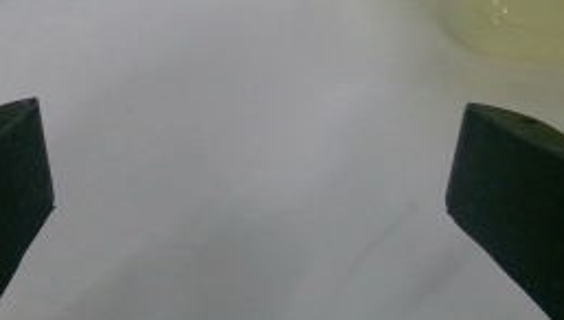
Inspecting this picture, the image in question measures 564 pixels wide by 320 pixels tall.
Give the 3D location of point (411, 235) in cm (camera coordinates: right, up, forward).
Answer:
(3.6, -2.1, 14.4)

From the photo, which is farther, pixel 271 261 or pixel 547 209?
pixel 271 261

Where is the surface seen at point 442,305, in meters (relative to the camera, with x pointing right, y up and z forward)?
(0.042, -0.039, 0.135)

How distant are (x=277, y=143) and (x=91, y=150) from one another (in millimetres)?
60

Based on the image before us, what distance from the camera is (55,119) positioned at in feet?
0.490

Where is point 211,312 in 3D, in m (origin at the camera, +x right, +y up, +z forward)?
(-0.019, -0.041, 0.128)

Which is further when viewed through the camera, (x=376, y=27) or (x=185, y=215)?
(x=376, y=27)

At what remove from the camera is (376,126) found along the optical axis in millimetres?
160

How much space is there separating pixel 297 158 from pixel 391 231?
0.035m

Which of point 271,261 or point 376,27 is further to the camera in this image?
point 376,27

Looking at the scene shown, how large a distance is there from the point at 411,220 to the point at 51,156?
112mm

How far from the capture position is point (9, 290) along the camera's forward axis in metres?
0.124

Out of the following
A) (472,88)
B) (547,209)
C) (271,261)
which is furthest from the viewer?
(472,88)

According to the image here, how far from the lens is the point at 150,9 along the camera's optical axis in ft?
0.571

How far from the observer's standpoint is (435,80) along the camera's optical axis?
0.559 feet

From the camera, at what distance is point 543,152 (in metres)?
0.084

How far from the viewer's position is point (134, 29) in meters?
0.169

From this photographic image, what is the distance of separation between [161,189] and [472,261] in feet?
0.299

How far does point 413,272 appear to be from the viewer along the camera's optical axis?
5.46 inches

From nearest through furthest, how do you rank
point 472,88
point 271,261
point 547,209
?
point 547,209
point 271,261
point 472,88

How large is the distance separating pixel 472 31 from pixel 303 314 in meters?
0.120

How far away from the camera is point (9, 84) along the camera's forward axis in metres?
0.154

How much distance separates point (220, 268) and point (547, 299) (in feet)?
0.254
